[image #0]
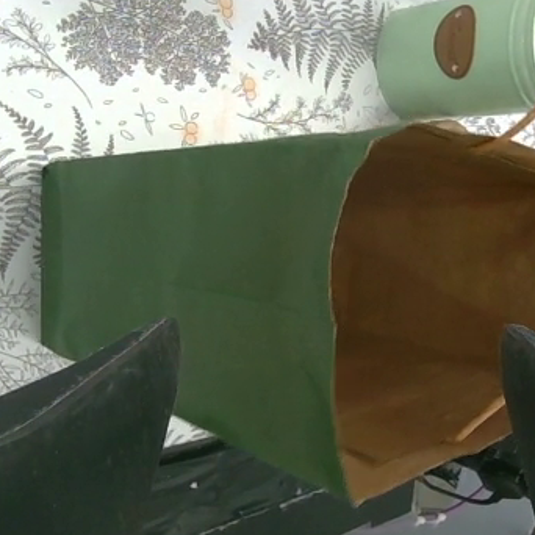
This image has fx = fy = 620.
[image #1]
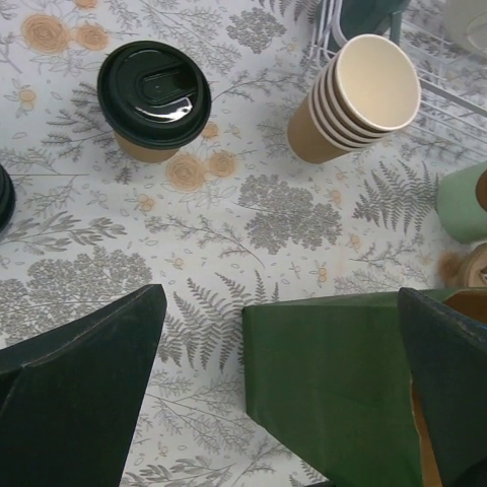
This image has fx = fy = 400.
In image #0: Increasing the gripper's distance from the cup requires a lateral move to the left.
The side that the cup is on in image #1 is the left.
